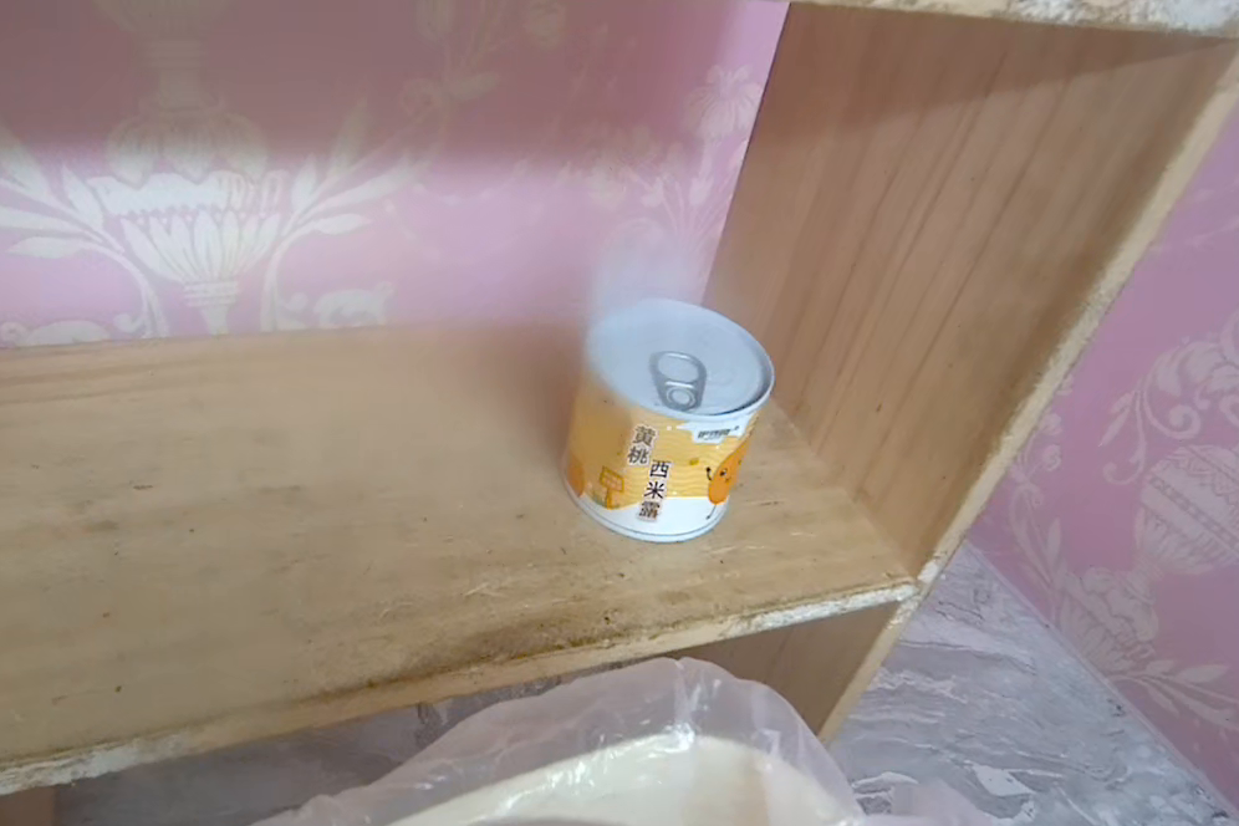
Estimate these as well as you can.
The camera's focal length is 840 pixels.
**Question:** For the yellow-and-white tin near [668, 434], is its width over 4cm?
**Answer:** yes

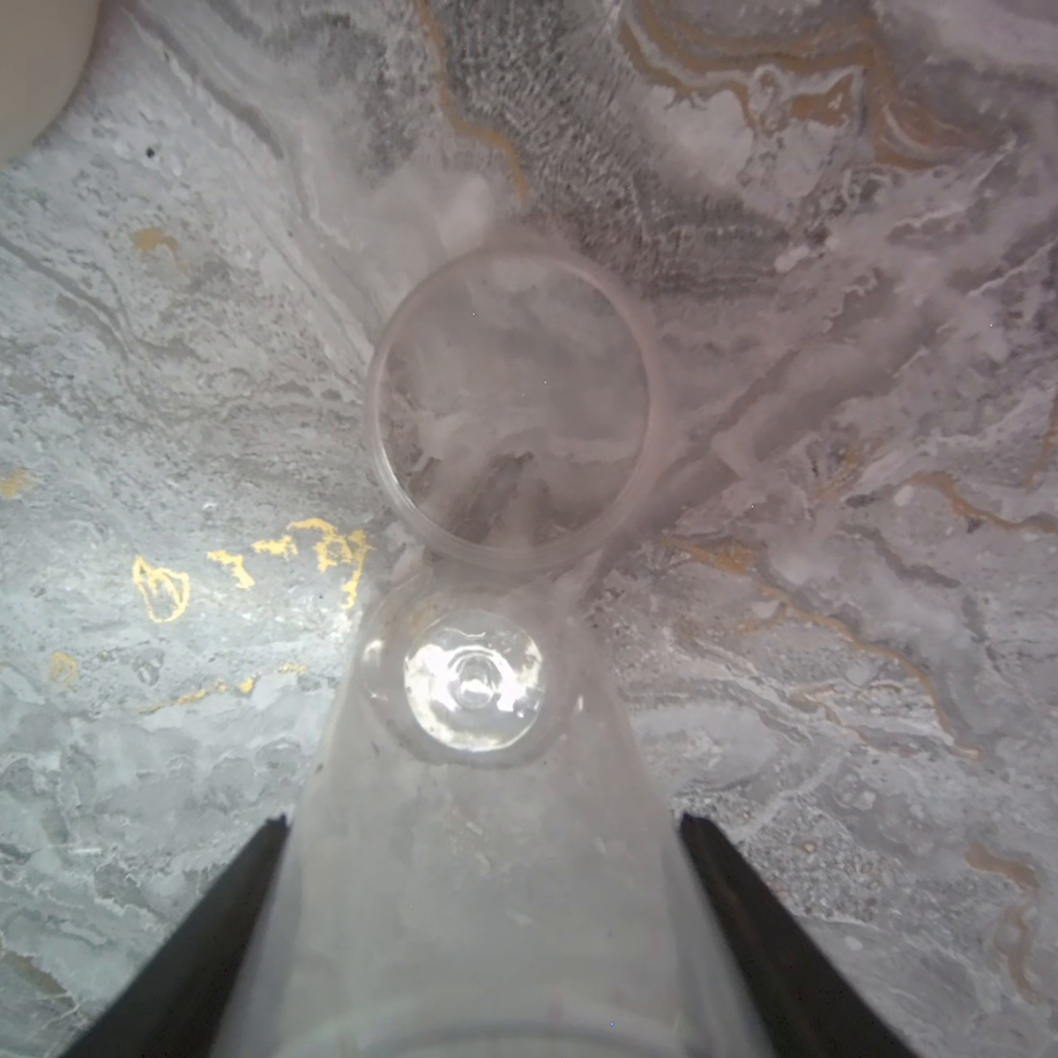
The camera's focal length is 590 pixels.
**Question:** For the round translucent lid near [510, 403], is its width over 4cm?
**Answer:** yes

